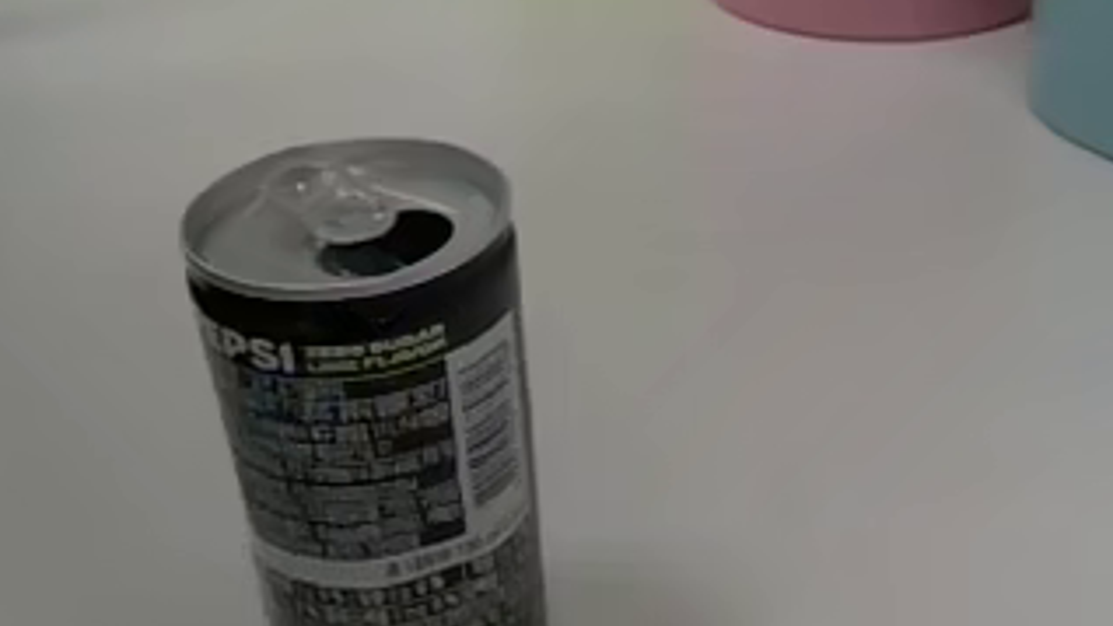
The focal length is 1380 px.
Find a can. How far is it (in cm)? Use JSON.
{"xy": [365, 354], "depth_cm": 20.2}
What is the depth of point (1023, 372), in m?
0.349
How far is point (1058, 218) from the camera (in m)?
0.419
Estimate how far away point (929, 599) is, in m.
0.282
